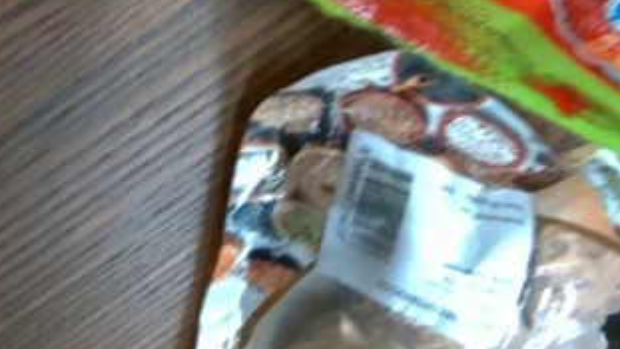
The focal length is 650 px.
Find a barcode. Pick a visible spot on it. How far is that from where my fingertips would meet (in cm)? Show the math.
Where the fingertips would meet: at (252, 340), depth: about 9.5 cm
Barcode: at (383, 192), depth: about 15.3 cm
Ahead = object depth - fingertip depth = 15.3 - 9.5 = 5.8 cm
Right of the fingertips: about 3.0 cm
Down from the fingertips: about -1.4 cm
Distance = sqrt(ahead^2 + right^2 + down^2) = sqrt(5.8^2 + 3.0^2 + (-1.4)^2) = 6.7 cm
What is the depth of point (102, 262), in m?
0.163
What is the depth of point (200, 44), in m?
0.150
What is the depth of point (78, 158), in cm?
15.0
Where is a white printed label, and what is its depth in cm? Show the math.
Position in the image: (431, 232)
Edges: (334, 206), (524, 278)
Size in pixels = sqrt((524 - 334)^2 + (278 - 206)^2) = 203 px
True size: about 4.7 cm
Depth = focal length * true size / size in pixels = 650 * 4.7 / 203 = 15.0 cm
